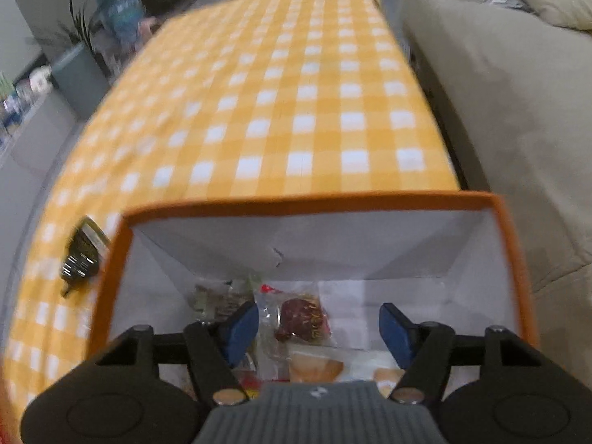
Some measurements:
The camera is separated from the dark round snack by 19.4 cm.
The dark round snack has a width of 2.9 cm.
